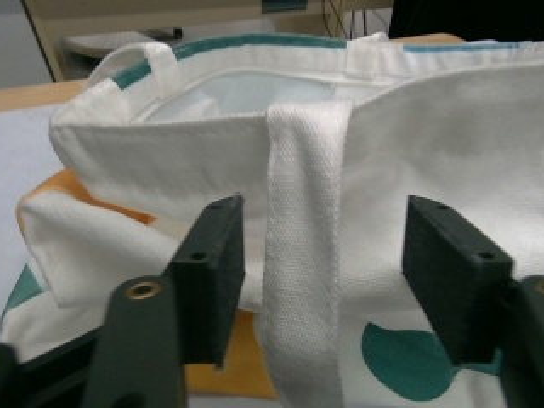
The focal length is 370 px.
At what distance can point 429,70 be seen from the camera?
0.28m

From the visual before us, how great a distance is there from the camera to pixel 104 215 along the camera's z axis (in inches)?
5.70

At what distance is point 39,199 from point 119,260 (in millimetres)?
49

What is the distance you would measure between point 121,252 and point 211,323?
0.247ft

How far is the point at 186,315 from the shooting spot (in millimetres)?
74

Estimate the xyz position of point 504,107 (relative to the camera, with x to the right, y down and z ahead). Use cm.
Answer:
(8.1, -3.4, 12.5)

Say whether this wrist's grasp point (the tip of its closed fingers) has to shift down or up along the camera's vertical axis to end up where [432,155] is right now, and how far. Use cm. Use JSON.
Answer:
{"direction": "up", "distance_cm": 2.6}

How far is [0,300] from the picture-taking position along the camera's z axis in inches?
9.30

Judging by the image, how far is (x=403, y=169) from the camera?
0.14m

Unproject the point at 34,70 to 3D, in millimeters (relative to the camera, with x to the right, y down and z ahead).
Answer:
(-787, -444, 1251)

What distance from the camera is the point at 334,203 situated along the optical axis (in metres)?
0.08

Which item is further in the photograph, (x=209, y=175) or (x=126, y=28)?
(x=126, y=28)

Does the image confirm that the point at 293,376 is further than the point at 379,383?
No

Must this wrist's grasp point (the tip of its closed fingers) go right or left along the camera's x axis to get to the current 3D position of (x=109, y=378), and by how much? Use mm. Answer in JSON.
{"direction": "left", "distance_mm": 36}

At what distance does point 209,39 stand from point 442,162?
0.21 meters

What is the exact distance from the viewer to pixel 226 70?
292 millimetres

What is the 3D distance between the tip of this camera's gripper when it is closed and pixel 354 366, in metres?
0.11

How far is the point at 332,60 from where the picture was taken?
0.30 metres

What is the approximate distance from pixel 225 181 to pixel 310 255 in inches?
2.22

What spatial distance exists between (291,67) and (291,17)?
1443 mm

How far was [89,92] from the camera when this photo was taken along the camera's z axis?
0.686ft

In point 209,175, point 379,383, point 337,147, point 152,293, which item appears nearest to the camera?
point 152,293

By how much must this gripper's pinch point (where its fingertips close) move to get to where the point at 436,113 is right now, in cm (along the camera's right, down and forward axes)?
(4.3, -3.9, 1.4)

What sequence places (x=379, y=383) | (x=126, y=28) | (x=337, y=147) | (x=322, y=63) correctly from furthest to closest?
(x=126, y=28) > (x=322, y=63) > (x=379, y=383) > (x=337, y=147)

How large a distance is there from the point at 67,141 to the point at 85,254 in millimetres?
46

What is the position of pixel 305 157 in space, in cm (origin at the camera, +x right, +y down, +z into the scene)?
(0.8, -1.2, 9.2)

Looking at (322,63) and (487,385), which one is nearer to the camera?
(487,385)
